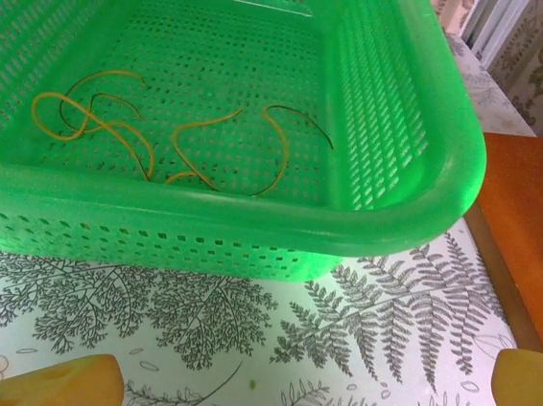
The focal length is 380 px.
Prompt: In this image, is the green basket seen at (367, 66) less than 40 cm from the tips of the fingers? Reply YES or NO.
Response: YES

